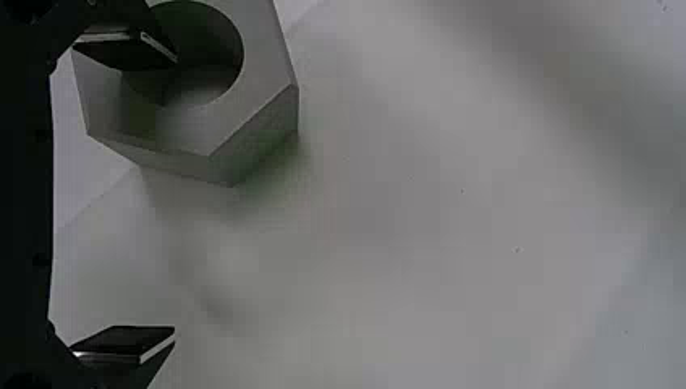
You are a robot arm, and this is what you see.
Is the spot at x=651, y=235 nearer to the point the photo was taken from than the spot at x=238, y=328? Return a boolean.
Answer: false
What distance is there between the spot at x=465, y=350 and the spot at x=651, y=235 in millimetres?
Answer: 140 mm
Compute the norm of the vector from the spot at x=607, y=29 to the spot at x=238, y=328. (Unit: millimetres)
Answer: 310 mm
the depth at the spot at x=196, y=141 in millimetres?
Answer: 146 mm
